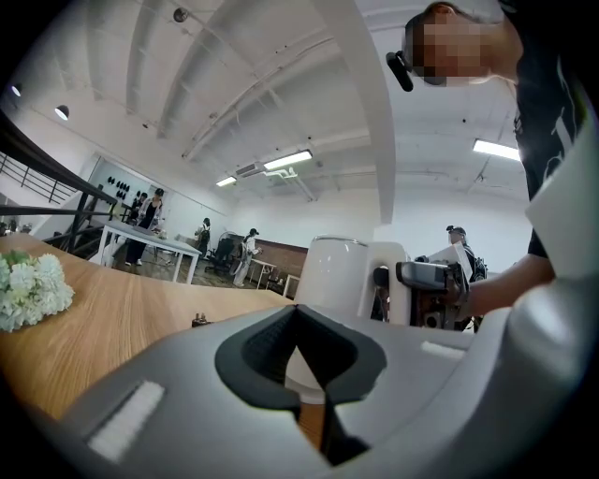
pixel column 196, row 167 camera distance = 14.5 ft
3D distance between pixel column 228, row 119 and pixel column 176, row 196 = 11.6 ft
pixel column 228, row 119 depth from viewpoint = 7.6 ft
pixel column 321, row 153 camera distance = 9.3 ft
